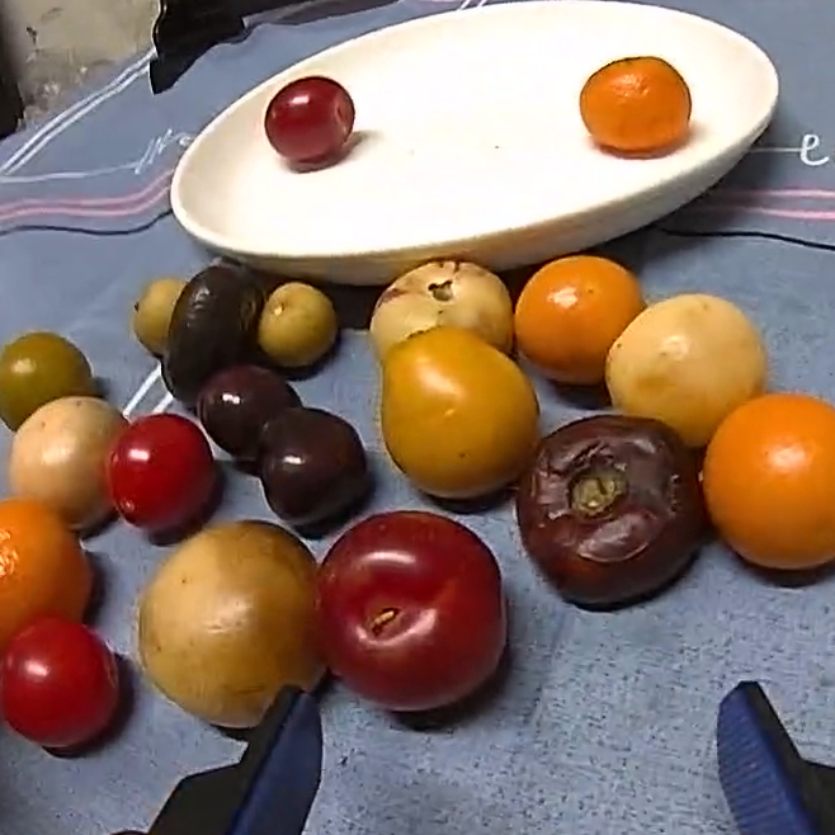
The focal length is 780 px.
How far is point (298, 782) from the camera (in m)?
0.106
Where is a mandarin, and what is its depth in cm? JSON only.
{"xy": [633, 108], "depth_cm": 26.8}
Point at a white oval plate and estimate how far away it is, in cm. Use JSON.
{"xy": [409, 258], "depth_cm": 21.8}
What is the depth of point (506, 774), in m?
0.146
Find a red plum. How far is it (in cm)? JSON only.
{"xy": [310, 121], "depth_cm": 30.5}
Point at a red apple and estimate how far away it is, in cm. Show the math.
Location: (411, 609)
Edge pixels: (407, 511), (419, 715)
Apparent size = sqrt((419 - 407)^2 + (715 - 511)^2) = 204 px
Physical size ≈ 3.9 cm
Depth = focal length * physical size / apparent size = 780 * 3.9 / 204 = 14.9 cm
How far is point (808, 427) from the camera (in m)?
0.152
